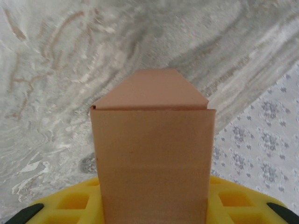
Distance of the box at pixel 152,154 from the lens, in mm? 63
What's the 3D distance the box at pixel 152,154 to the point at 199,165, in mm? 17
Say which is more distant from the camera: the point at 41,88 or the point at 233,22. point at 233,22
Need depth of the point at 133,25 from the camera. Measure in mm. 170
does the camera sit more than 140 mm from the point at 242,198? no
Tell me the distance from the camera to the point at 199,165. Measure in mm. 64
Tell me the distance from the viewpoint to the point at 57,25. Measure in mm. 144
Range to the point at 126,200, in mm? 70
